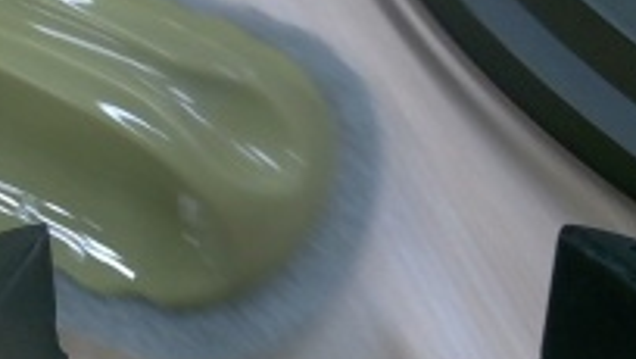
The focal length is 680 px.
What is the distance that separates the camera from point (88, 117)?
4.67 inches

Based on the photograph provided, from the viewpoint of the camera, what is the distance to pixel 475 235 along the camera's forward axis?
16.1 centimetres

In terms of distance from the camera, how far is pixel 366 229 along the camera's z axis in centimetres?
15.9

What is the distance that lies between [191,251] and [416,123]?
0.069 metres

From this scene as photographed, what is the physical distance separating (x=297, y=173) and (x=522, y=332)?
0.215ft

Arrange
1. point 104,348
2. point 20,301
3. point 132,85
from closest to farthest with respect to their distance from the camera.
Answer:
point 20,301
point 132,85
point 104,348

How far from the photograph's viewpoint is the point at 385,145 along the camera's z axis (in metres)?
0.167

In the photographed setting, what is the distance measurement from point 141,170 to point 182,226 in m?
0.013

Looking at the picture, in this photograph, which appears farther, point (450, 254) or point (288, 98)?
point (450, 254)

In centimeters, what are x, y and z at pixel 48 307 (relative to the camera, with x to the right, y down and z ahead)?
(-3.7, 1.7, 8.8)

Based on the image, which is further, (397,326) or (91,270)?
(397,326)

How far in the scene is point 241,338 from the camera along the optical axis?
0.451ft

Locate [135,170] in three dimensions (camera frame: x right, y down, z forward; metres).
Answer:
(-0.034, -0.002, 0.123)

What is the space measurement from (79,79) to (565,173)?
4.46 inches

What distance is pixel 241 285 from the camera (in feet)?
0.426

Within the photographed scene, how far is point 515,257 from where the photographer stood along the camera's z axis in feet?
0.525

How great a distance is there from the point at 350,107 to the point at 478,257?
47 mm

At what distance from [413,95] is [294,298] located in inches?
2.33

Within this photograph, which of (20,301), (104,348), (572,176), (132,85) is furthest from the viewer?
(572,176)

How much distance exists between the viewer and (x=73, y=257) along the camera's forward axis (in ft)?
0.417

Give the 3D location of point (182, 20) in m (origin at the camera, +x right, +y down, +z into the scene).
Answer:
(-0.026, -0.030, 0.130)

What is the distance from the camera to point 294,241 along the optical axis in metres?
0.131

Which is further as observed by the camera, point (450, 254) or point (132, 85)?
point (450, 254)
